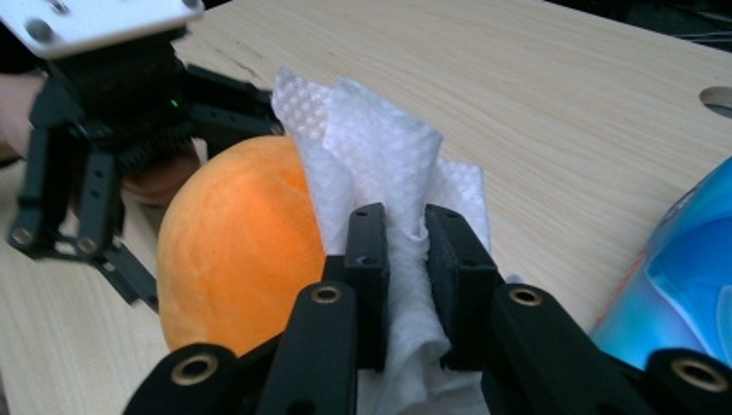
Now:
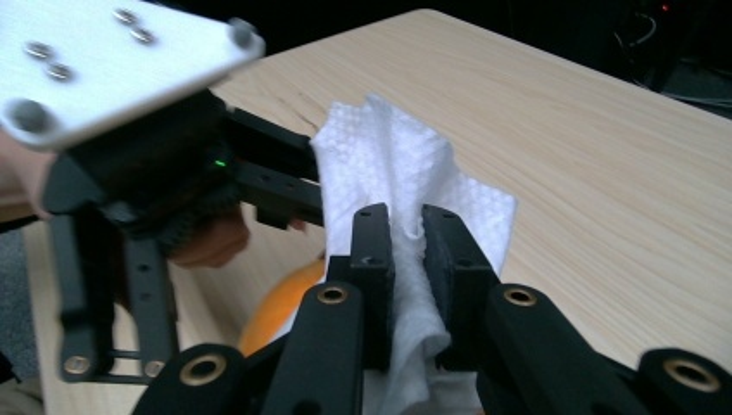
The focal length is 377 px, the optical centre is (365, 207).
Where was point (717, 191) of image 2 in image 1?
[631, 94]
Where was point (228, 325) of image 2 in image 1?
hidden
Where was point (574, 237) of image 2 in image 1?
[495, 146]
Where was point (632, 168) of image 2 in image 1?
[556, 81]
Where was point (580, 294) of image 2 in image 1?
[497, 194]
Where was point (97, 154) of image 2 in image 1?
on the gripper
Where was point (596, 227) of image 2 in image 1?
[517, 135]
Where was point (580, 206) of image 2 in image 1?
[504, 119]
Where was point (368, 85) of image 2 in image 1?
[305, 29]
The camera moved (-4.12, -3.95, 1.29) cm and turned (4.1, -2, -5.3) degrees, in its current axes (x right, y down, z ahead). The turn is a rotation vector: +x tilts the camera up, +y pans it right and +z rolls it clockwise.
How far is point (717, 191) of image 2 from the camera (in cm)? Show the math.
In image 1: (631, 94)
Lens distortion: small
With the camera's turn undone = (631, 94) rotated by (-4.1, 2, 5.3) degrees = (655, 146)
Disparity in x = 655 - 717 = -62 px
Pixels from centre = 655 - 365 = 290 px
Depth = (focal length * move right - pixels from centre * move ahead) / disparity = (377 * (-4.12) - 290 * 1.29) / (-62) = (-1553.24 - 374.1) / (-62) = -1927.34 / (-62) = 31.1 cm
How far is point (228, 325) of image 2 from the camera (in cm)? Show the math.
In image 1: hidden, so can't triangulate
Depth ~ 24.0 cm
